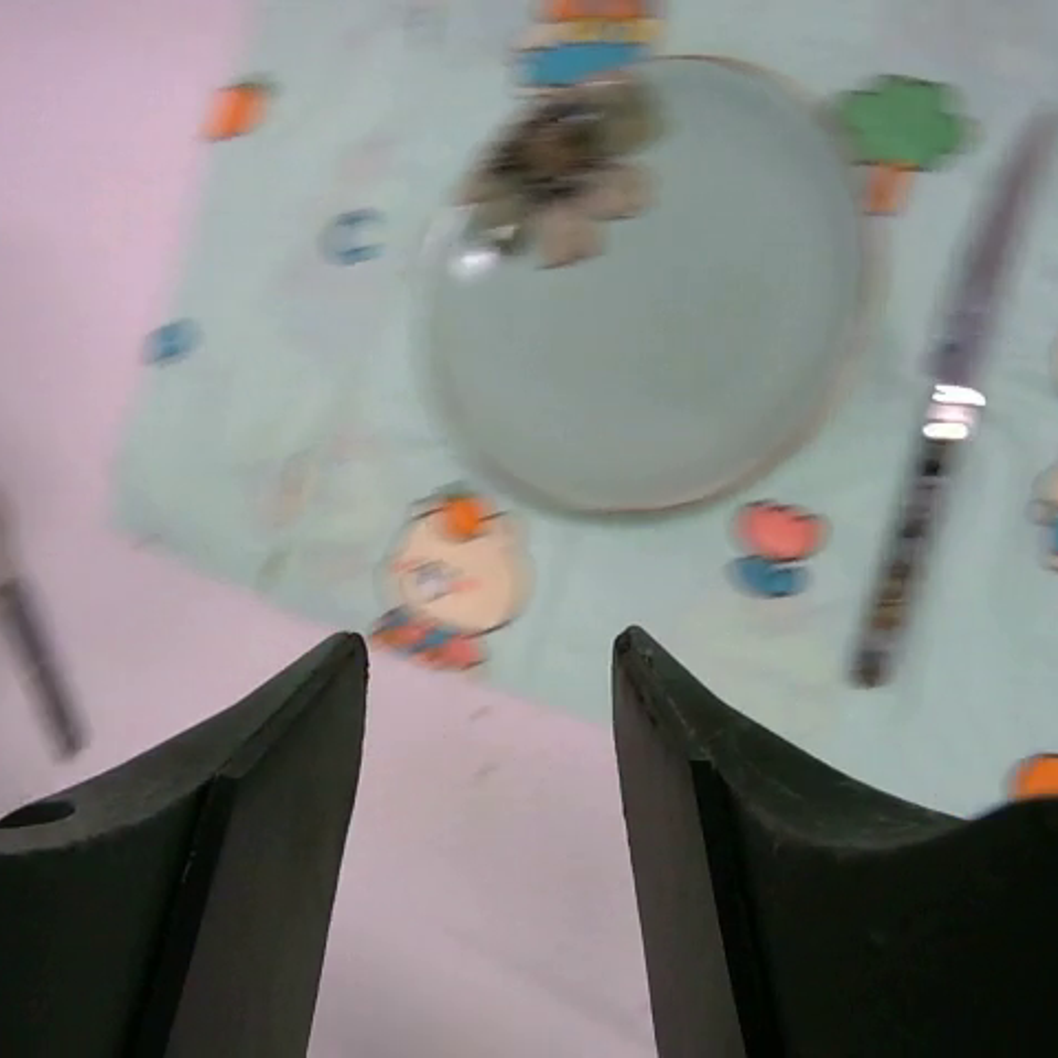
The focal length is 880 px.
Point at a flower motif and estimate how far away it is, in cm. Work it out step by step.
Position in the image: (549, 177)
Endpoints: (498, 243), (648, 100)
Size in the image = sqrt((648 - 498)^2 + (243 - 100)^2) = 207 px
Real size: about 9.1 cm
Distance from the camera = focal length * real size / size in the image = 880 * 9.1 / 207 = 38.7 cm
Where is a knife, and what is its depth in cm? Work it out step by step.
Position in the image: (957, 402)
Endpoints: (877, 685), (1025, 129)
Size in the image = sqrt((1025 - 877)^2 + (685 - 129)^2) = 575 px
Real size: about 22.3 cm
Distance from the camera = focal length * real size / size in the image = 880 * 22.3 / 575 = 34.1 cm
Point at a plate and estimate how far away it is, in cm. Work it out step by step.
Position in the image: (642, 375)
Endpoints: (463, 448), (844, 159)
Size in the image = sqrt((844 - 463)^2 + (448 - 159)^2) = 478 px
Real size: about 20.6 cm
Distance from the camera = focal length * real size / size in the image = 880 * 20.6 / 478 = 37.9 cm
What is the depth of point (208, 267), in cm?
48.9
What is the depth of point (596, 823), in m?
0.38
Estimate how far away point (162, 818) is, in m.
0.07
